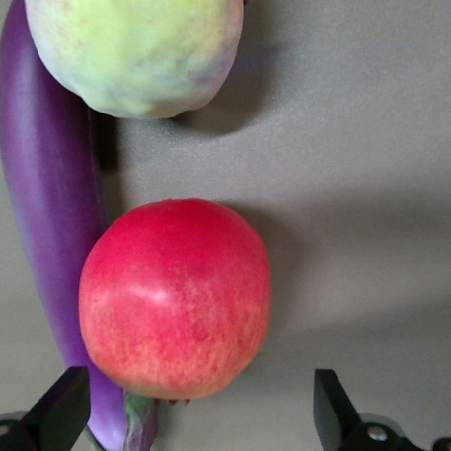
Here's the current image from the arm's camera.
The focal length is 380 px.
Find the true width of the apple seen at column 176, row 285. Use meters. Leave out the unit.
0.068
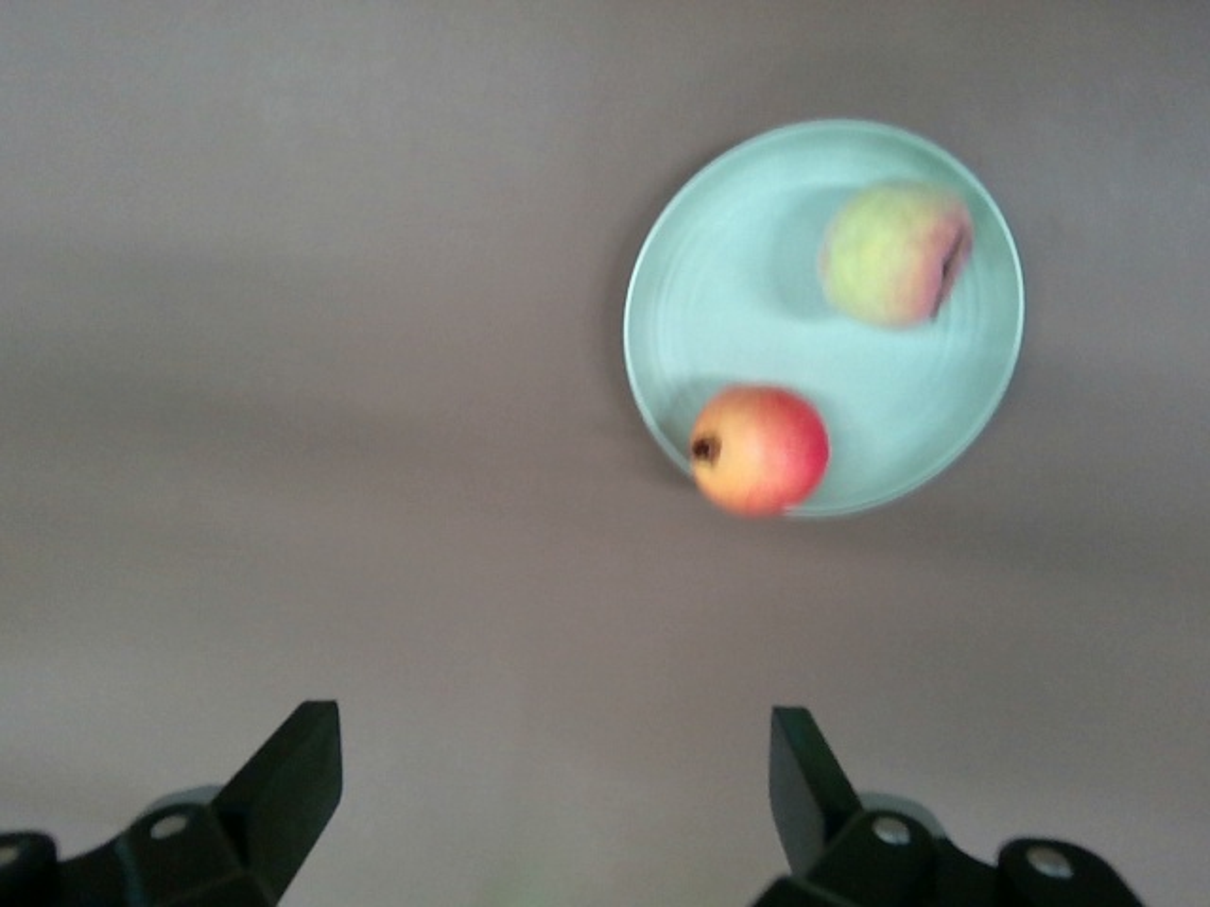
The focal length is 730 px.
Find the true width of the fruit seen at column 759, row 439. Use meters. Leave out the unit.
0.081
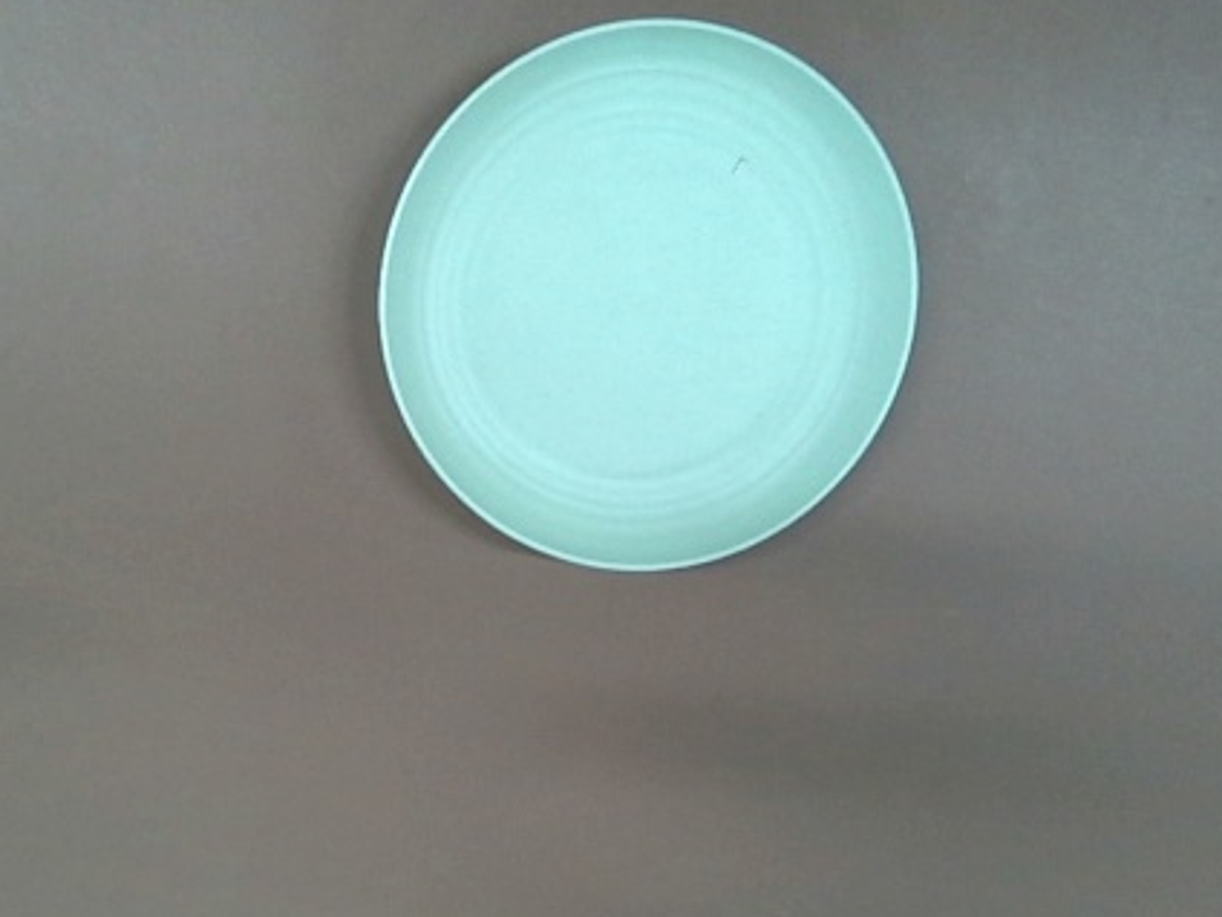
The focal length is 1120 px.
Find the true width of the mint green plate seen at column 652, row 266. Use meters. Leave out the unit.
0.225
